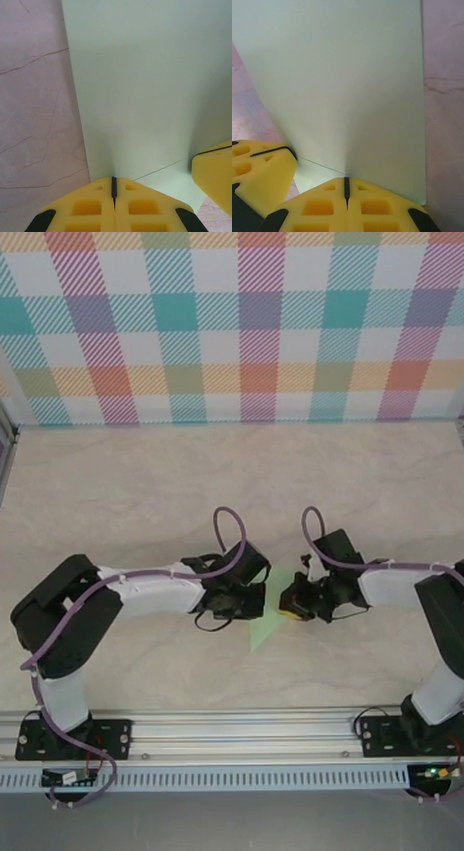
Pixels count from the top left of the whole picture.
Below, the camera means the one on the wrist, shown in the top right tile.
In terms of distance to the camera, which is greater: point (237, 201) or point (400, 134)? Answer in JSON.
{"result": "point (237, 201)"}
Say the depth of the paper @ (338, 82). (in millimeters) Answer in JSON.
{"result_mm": 70}
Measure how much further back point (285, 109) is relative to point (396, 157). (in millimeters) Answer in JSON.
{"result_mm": 41}
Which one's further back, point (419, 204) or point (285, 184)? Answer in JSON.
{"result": "point (285, 184)"}
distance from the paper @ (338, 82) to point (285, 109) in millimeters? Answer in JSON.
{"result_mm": 50}
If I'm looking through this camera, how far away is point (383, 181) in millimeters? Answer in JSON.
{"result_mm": 77}
